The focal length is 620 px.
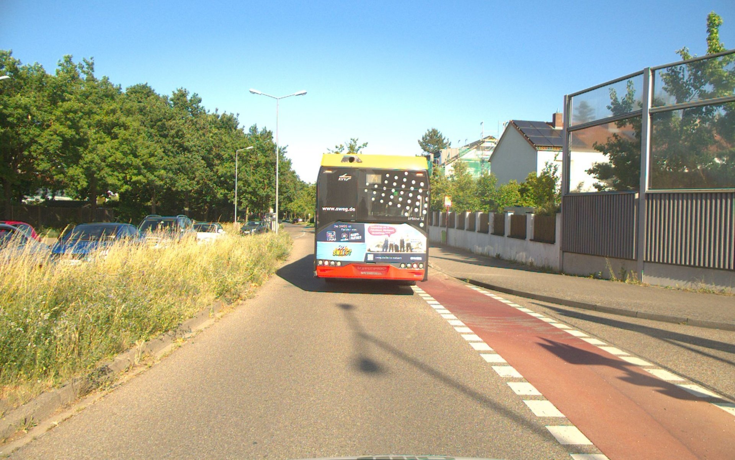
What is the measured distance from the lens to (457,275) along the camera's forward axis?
68.9ft

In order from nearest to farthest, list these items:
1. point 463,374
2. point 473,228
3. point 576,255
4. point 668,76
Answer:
point 463,374
point 668,76
point 576,255
point 473,228

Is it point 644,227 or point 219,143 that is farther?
point 219,143

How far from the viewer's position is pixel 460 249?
35.3 metres

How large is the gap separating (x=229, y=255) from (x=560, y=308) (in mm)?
7671

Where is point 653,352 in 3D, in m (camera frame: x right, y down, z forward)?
(3.70, 1.59, 8.18)

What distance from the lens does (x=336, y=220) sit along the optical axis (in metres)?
13.3

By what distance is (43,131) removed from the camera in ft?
119

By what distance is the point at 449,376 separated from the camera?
21.4 feet

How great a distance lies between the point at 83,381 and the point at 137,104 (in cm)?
6187

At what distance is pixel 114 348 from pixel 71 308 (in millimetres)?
806

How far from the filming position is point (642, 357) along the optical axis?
7803 mm

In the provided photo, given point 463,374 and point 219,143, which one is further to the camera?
point 219,143

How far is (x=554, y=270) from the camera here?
20627 millimetres

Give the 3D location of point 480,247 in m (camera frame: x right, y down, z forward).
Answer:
(5.42, 1.01, 31.26)

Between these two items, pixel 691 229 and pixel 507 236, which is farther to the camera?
pixel 507 236

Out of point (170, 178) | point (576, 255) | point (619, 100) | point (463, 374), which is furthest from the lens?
point (170, 178)

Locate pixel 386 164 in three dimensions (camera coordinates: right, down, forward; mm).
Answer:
(278, -1259, 13287)

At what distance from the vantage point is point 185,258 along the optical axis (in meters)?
12.0

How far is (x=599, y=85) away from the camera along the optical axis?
18.5 metres

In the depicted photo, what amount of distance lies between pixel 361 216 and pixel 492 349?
226 inches

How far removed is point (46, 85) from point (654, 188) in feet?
110

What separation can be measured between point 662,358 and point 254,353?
5.11 meters
